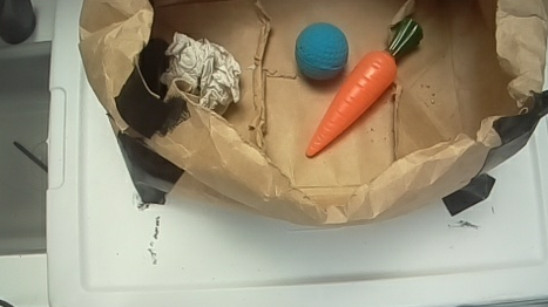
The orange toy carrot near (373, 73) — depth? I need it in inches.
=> 11.0 inches
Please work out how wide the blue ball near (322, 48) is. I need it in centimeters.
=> 3.7 centimeters
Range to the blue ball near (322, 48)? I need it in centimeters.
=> 27.2 centimeters
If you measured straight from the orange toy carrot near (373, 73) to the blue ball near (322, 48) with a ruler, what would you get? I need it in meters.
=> 0.042 meters
